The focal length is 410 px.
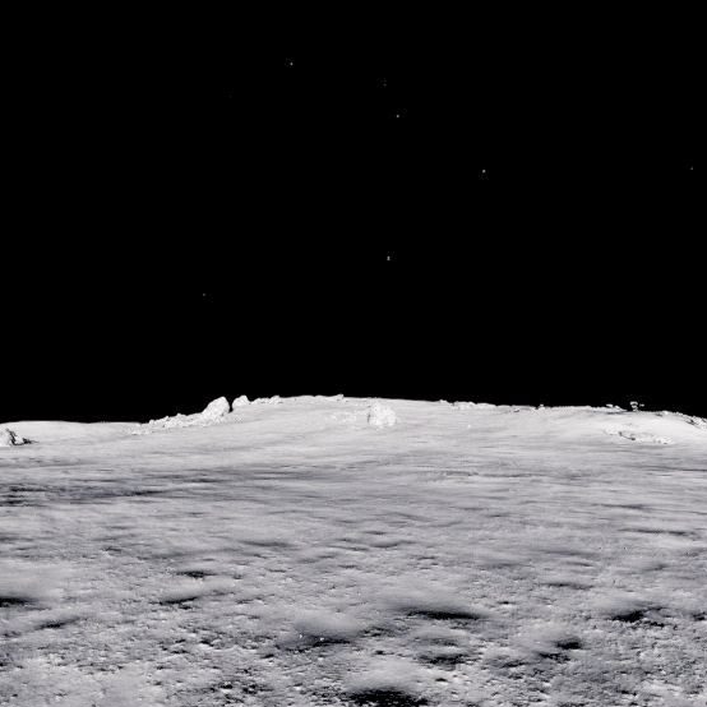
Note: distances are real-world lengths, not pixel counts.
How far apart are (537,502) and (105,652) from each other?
40.6ft

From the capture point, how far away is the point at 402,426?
4178 cm

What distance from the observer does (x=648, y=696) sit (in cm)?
361

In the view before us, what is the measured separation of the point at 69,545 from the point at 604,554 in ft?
34.0

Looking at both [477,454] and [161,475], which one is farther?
[477,454]

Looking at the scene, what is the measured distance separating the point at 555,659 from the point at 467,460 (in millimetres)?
21122

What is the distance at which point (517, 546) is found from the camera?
830cm

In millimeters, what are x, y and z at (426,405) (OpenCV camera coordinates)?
(9829, 7286, 55162)

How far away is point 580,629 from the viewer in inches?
190

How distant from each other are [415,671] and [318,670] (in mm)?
926

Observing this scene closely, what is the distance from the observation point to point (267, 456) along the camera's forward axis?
97.5 ft

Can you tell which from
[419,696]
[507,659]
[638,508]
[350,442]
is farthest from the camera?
[350,442]

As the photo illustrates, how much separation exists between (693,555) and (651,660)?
16.8 feet

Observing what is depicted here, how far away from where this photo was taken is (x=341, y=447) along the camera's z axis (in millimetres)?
32692

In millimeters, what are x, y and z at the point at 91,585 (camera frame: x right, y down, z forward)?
(-3838, 3420, 5874)

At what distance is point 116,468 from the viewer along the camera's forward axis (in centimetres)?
2445

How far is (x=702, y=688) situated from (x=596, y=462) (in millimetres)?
22235

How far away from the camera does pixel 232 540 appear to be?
838 centimetres

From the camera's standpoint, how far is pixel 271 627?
4.72 metres

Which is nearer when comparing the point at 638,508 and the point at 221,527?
the point at 221,527

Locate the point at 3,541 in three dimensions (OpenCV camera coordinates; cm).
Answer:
(-708, 385, 809)

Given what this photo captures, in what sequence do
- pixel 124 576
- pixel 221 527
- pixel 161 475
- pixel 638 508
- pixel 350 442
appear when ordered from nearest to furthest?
pixel 124 576, pixel 221 527, pixel 638 508, pixel 161 475, pixel 350 442

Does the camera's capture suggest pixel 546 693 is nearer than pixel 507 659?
Yes
